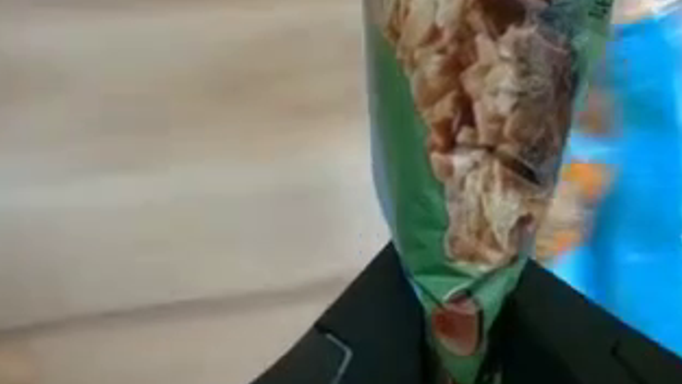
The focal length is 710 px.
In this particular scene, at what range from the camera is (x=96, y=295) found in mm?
198

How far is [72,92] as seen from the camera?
186 mm

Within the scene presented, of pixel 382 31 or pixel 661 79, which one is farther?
pixel 661 79

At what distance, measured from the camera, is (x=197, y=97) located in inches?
7.48

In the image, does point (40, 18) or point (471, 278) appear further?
point (40, 18)

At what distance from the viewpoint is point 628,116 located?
192 millimetres

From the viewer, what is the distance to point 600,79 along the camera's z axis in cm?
19.2

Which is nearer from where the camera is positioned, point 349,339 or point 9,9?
point 349,339

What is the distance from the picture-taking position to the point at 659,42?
0.188 meters

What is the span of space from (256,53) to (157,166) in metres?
0.040

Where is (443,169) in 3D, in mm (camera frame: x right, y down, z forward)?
(11, -3, 78)

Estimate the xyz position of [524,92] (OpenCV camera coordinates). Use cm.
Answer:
(2.0, -1.1, 7.5)

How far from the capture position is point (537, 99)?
0.075 meters

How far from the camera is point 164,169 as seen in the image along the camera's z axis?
0.193 m

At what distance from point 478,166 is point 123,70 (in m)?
0.134

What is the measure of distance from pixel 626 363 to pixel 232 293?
0.149m

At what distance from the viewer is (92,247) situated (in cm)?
19.5

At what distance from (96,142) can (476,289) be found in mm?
137

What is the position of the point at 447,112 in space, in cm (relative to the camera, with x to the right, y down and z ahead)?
(1.2, -0.9, 7.7)

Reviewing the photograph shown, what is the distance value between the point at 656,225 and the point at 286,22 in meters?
0.118

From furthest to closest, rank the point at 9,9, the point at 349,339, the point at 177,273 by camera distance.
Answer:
the point at 177,273
the point at 9,9
the point at 349,339

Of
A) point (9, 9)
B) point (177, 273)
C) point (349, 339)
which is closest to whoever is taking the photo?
point (349, 339)
